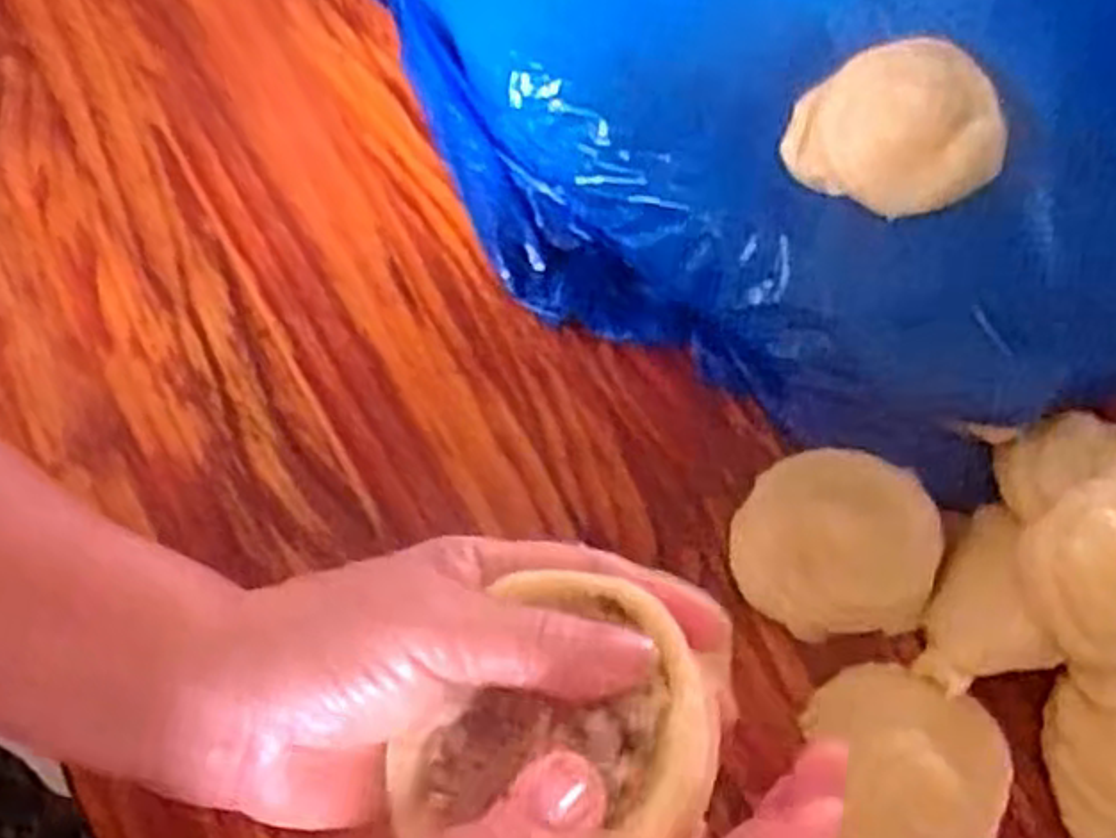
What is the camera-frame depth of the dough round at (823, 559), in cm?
53.0
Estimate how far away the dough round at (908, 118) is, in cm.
49.5
